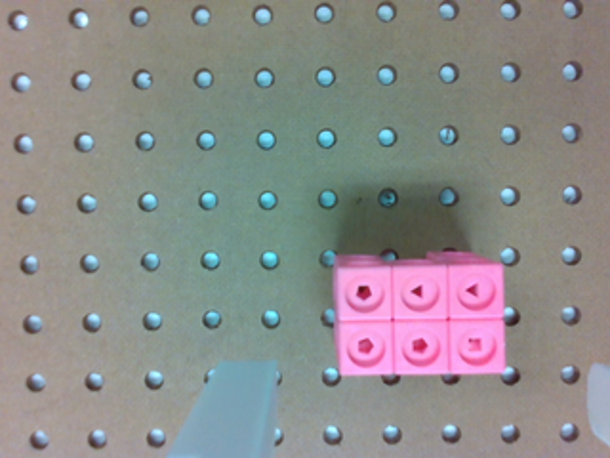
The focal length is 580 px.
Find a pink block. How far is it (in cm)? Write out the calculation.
Pixel: (475, 338)
Endpoints: (450, 346), (504, 346)
Apparent size = 504 - 450 = 54 px
Actual size ≈ 1.9 cm
Distance from the camera = focal length · actual size / apparent size = 580 · 1.9 / 54 = 20.4 cm
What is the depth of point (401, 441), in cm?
25.1
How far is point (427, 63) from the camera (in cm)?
24.1
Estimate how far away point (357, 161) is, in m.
0.243
